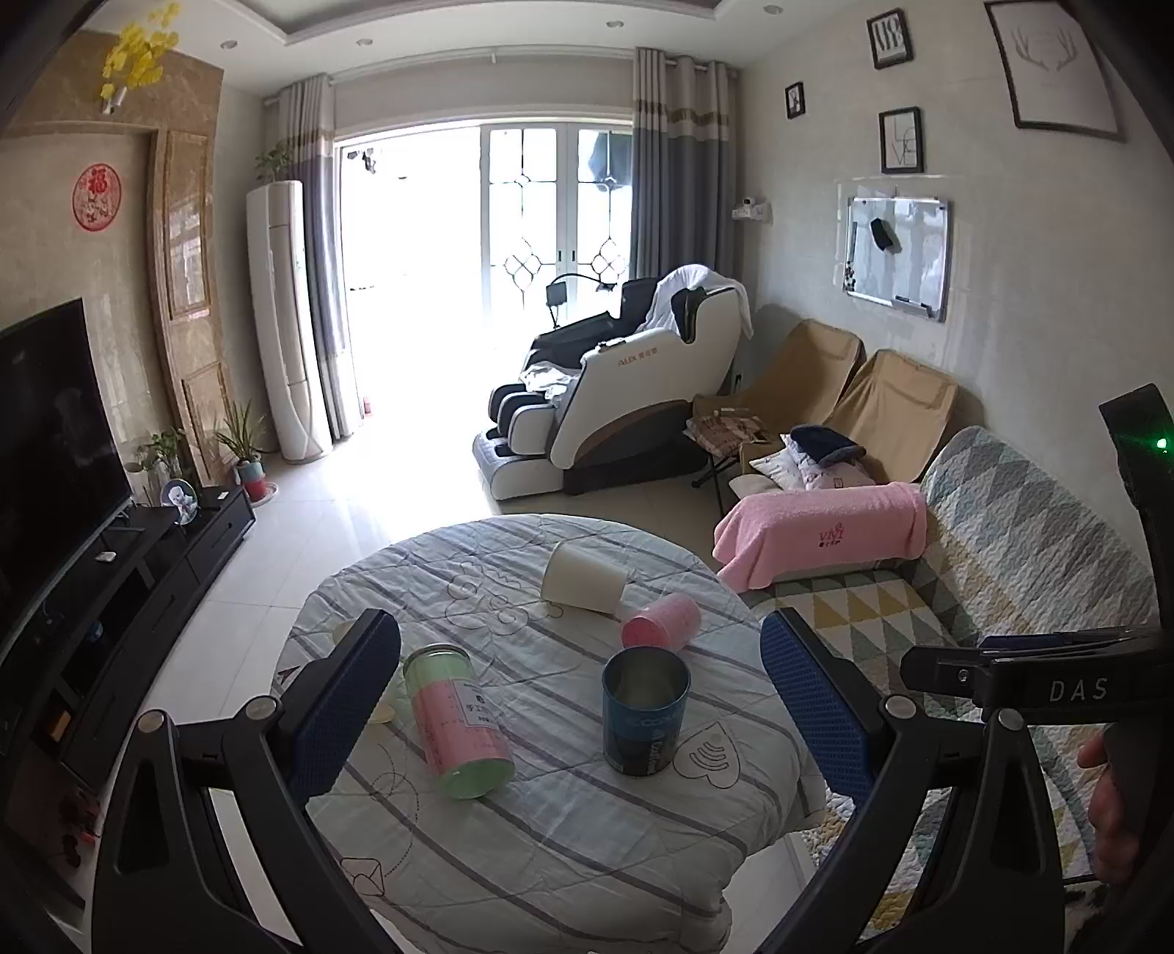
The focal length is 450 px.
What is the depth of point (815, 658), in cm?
8.6
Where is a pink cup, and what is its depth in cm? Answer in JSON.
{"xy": [666, 624], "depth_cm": 42.1}
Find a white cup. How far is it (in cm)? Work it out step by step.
Position in the image: (577, 577)
Endpoints: (547, 568), (622, 594)
Span in the image = sqrt((622 - 547)^2 + (594 - 568)^2) = 79 px
True span: about 8.7 cm
Depth = focal length * true span / span in the image = 450 * 8.7 / 79 = 49.6 cm
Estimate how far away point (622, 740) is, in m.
0.305
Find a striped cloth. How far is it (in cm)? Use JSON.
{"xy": [580, 856], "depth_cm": 26.1}
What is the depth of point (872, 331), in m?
1.462
